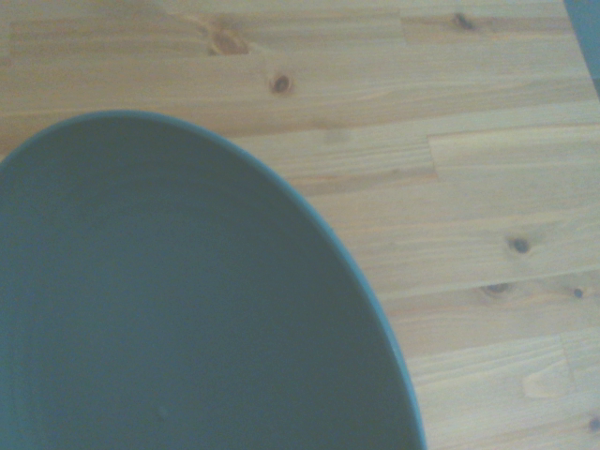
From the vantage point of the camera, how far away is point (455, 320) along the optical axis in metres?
0.457

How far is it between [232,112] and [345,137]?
4.00 inches

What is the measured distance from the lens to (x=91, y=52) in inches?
19.38

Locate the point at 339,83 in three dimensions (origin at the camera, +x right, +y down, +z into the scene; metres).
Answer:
(0.039, -0.135, 0.520)

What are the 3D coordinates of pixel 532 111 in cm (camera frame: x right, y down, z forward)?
(22.3, -11.4, 54.2)

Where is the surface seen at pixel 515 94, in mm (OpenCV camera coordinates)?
(208, -131, 545)

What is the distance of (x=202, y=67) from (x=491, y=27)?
0.951ft

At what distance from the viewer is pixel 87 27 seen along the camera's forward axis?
50.0 centimetres

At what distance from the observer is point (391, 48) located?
54.2cm

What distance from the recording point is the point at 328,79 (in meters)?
0.520

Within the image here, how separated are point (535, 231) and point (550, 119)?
0.390ft

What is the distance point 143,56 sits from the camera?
49.9cm

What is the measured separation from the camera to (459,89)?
0.538 metres

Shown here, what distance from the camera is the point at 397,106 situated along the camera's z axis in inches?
20.51

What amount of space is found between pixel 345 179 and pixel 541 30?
27.4cm

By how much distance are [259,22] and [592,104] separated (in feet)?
1.081

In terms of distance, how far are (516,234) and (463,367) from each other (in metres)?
0.129

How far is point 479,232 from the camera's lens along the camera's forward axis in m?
0.488
